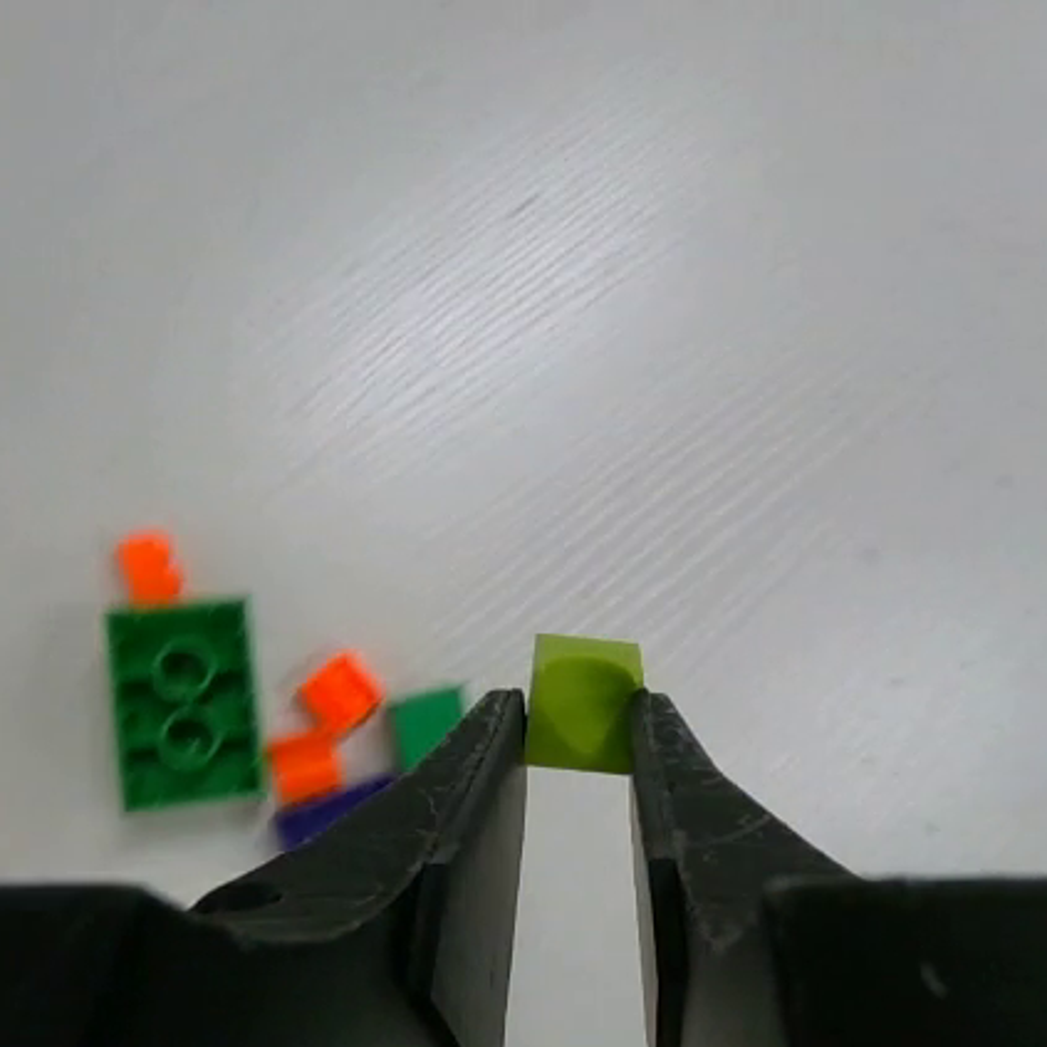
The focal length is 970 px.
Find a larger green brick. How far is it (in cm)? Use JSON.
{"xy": [184, 681], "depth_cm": 22.6}
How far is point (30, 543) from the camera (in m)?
0.23
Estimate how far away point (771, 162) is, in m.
0.30
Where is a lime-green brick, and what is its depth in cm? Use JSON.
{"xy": [585, 679], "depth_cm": 14.2}
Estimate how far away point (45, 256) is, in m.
0.24
